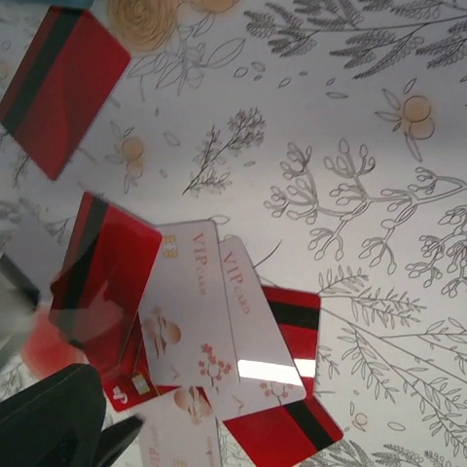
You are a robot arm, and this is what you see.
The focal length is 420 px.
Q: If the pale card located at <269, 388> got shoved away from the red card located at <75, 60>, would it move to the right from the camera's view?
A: yes
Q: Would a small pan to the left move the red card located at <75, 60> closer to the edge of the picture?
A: no
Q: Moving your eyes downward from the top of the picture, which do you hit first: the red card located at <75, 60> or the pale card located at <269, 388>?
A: the red card
